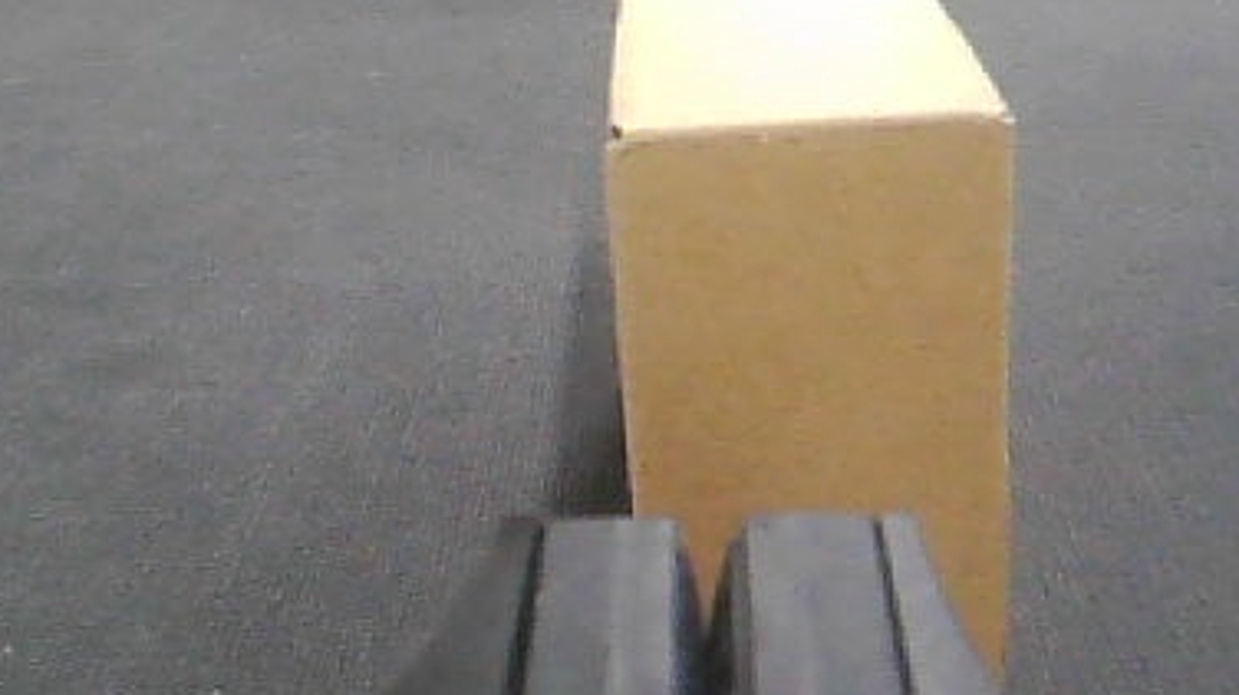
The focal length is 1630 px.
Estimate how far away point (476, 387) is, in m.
0.45
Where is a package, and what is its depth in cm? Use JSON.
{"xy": [799, 212], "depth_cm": 22.2}
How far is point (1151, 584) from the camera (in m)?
0.37
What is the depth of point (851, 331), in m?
0.24
